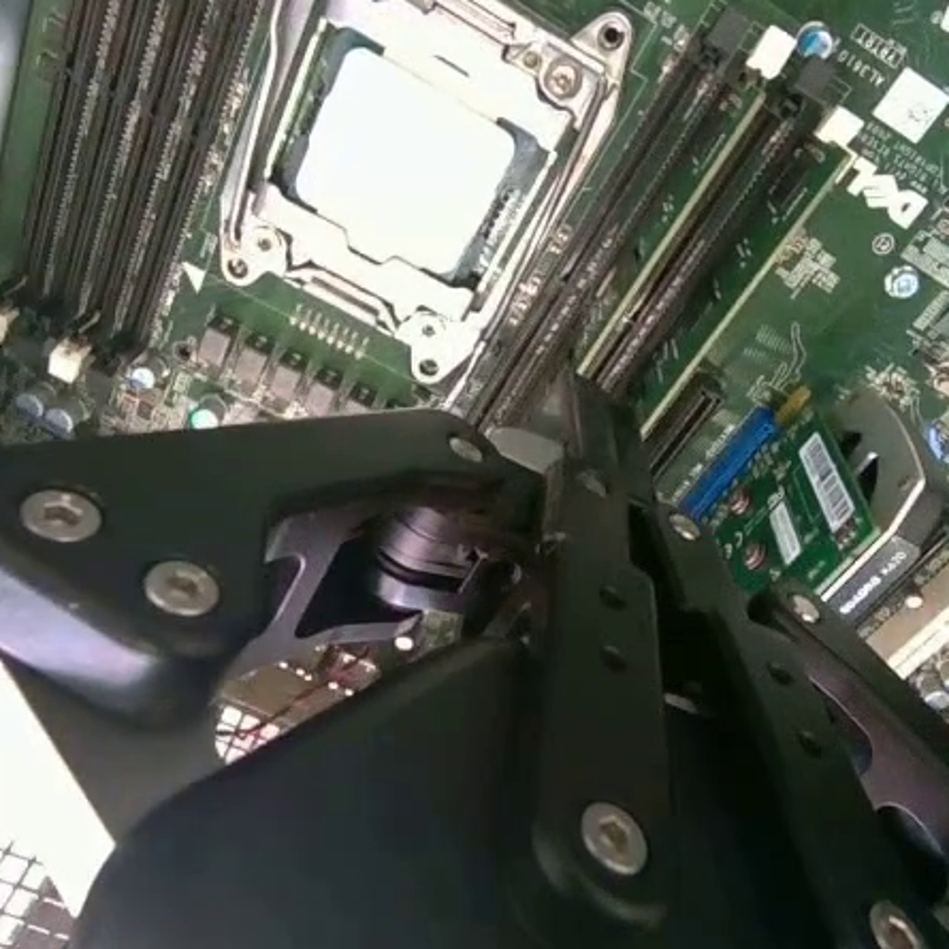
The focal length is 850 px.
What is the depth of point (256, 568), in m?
0.080
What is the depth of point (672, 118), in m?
0.193
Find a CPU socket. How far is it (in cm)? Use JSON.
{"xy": [425, 133], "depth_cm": 19.3}
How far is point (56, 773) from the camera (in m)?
0.067
